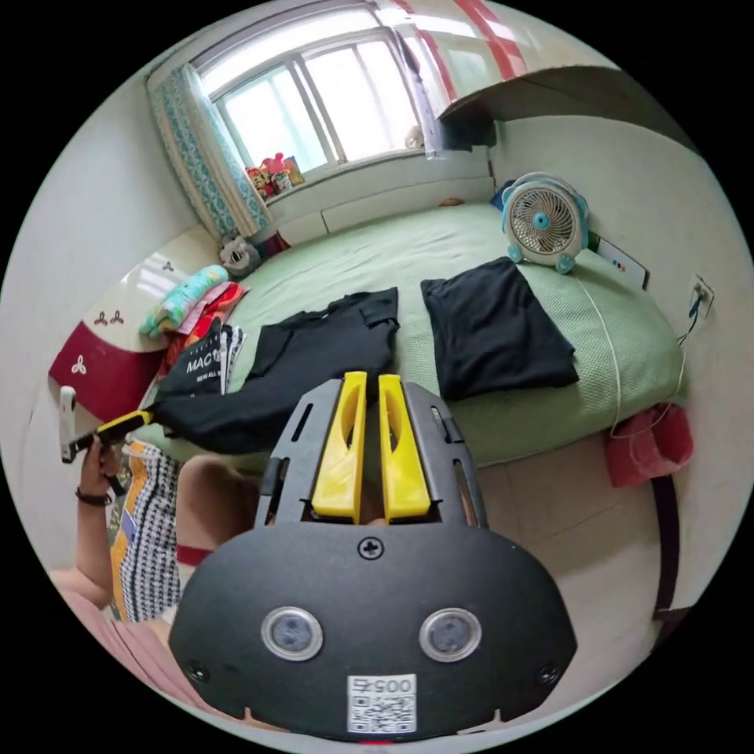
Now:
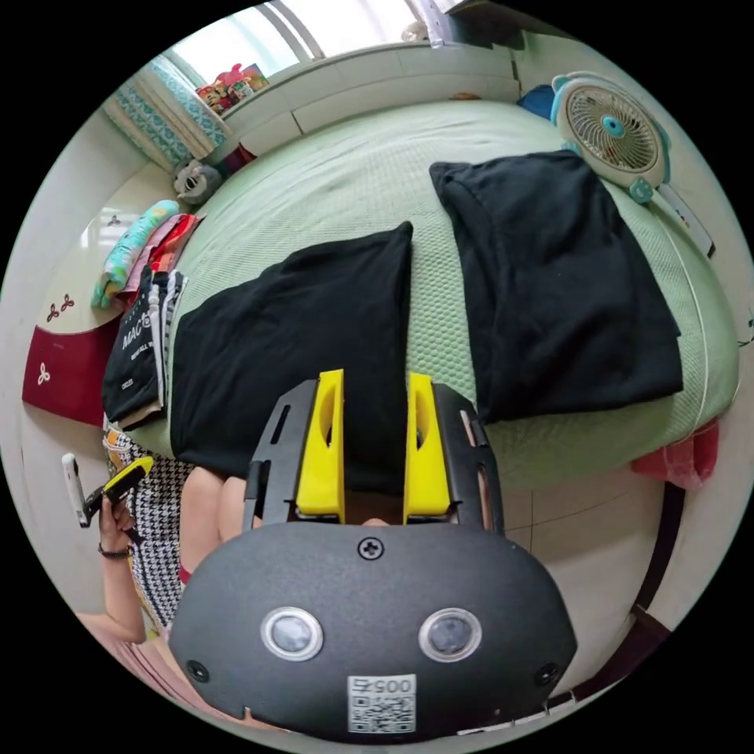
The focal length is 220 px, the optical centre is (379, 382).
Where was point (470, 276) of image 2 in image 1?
[436, 343]
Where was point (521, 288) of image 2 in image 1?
[457, 345]
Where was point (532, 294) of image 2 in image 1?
[462, 347]
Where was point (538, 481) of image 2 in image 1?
[485, 443]
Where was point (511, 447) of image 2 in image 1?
[461, 419]
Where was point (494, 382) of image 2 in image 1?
[444, 382]
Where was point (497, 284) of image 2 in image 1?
[446, 344]
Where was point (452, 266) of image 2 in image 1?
[429, 340]
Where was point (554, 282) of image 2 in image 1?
[475, 340]
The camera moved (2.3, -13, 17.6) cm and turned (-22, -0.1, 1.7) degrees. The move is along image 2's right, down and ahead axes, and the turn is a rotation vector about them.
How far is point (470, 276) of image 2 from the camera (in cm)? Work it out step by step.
Same point in image 1: (436, 343)
Lens distortion: too large to triangulate
Depth by eye ≈ 17.5 cm
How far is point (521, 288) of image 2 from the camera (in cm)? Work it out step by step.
Same point in image 1: (457, 345)
Lens distortion: too large to triangulate
Depth by eye ≈ 14.2 cm
